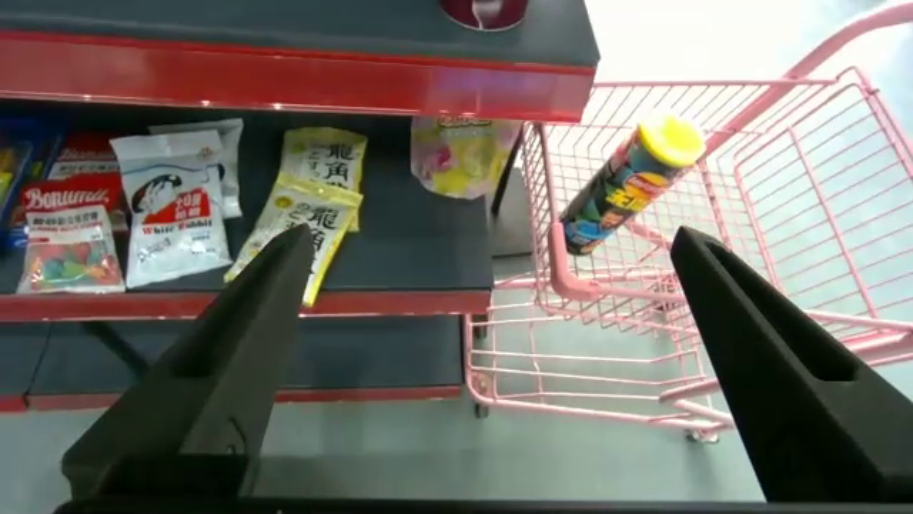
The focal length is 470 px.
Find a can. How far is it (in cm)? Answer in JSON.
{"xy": [661, 150], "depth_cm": 46.1}
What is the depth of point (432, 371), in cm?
103.1
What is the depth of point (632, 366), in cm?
122.8
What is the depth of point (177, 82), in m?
0.305
